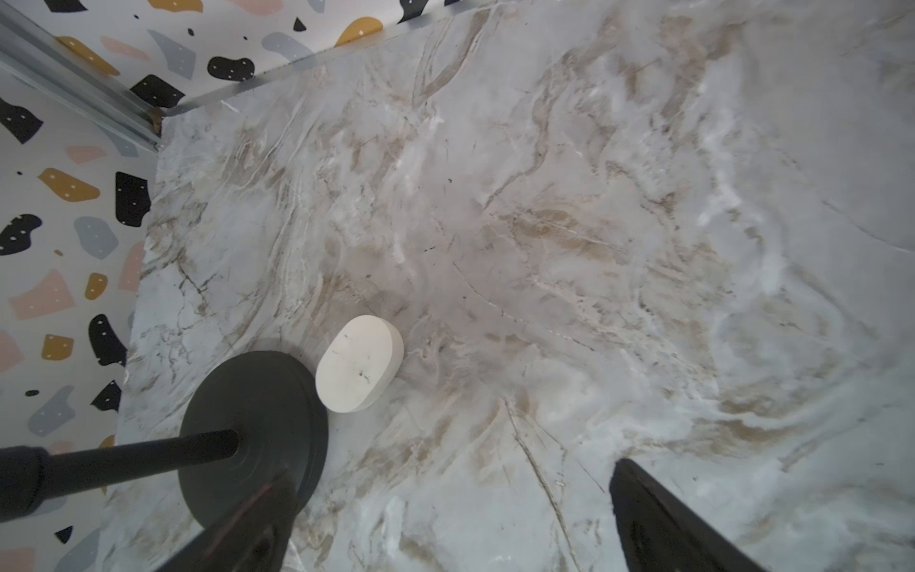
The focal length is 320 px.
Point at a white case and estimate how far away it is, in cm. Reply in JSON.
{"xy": [360, 363], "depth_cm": 19.4}
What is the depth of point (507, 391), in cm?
19.2
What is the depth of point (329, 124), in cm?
27.8
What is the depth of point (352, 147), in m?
0.265
